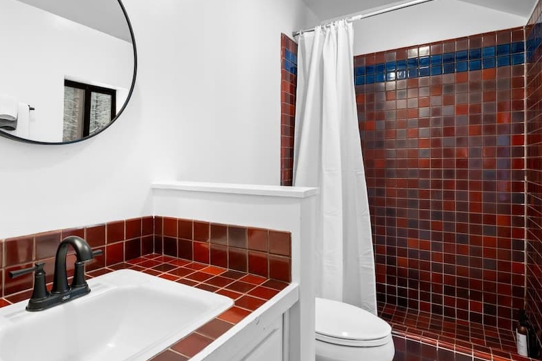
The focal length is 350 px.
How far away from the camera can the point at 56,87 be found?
3.20 ft

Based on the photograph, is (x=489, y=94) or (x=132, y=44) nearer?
(x=132, y=44)

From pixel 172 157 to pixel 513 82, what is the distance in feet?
7.34

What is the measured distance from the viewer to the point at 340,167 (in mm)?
2237

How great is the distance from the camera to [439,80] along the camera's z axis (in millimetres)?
2556

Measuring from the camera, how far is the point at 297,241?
1.07 meters

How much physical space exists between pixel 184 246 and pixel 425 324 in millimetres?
1896

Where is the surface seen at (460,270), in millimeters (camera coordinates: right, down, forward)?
(1262, 600, 2576)

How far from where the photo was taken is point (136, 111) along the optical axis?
4.11ft

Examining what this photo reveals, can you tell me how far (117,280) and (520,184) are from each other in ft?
8.10

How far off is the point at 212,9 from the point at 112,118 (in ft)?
2.89

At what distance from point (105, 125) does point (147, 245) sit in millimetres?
481

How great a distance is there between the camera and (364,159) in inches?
110

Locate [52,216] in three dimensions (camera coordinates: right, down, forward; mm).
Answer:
(-662, 110, 986)

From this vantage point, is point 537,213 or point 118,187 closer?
point 118,187

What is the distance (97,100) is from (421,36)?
2.41 meters

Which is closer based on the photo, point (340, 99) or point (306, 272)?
point (306, 272)

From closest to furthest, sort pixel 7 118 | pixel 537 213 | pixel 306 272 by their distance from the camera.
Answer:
1. pixel 7 118
2. pixel 306 272
3. pixel 537 213

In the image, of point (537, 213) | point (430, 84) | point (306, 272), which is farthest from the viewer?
point (430, 84)

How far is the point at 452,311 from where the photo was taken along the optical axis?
2.59 metres

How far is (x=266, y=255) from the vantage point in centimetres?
111

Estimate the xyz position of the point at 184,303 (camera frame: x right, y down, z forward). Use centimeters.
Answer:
(-24, 33, 94)

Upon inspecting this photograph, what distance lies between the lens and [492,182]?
96.9 inches
